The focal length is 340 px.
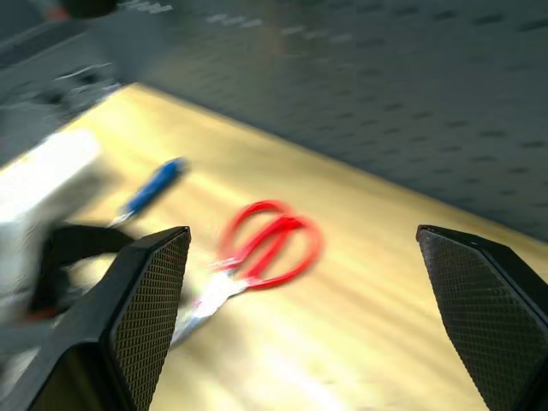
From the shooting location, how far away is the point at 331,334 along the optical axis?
10.01 inches

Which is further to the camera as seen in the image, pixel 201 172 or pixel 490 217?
pixel 201 172

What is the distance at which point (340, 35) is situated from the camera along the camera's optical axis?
0.832 ft

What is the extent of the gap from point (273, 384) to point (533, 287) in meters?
0.21

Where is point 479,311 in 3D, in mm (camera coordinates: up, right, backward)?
(-24, 47, -74)

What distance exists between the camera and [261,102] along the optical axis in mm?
380

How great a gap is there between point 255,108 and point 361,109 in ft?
0.47

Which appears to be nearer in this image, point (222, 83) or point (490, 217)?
point (490, 217)

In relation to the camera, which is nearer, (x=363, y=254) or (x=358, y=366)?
(x=358, y=366)

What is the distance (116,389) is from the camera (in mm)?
60

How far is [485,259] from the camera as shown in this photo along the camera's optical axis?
0.239 ft

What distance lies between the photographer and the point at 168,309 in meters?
0.08

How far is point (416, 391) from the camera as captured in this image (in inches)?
8.68

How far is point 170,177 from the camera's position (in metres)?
0.40

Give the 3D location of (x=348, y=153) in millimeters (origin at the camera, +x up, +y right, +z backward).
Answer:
(52, 81, -344)

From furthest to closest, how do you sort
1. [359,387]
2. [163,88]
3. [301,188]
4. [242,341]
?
[163,88] → [301,188] → [242,341] → [359,387]

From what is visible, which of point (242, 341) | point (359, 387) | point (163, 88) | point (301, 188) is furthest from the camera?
point (163, 88)

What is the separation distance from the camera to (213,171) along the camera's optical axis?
0.40 m

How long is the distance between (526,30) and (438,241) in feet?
0.54

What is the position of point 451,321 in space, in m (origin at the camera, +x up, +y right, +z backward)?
(-0.030, 0.046, -0.085)

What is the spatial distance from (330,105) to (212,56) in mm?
156

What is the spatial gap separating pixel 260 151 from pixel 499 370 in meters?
0.35

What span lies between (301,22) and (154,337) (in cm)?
26.6
